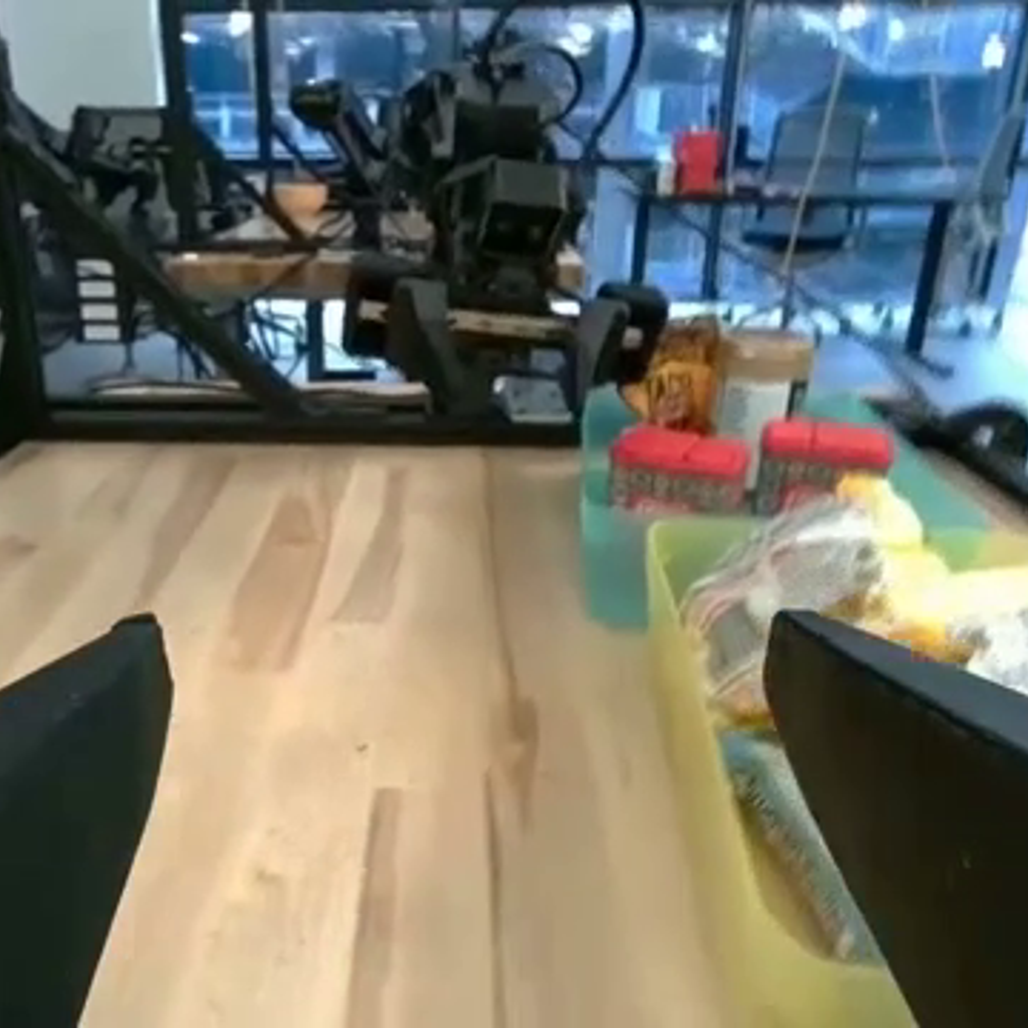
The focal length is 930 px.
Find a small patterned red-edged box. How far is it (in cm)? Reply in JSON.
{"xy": [678, 469], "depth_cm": 46.6}
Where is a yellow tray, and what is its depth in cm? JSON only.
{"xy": [792, 986], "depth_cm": 23.4}
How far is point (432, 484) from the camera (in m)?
0.665
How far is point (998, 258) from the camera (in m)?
4.128
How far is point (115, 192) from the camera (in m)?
1.990
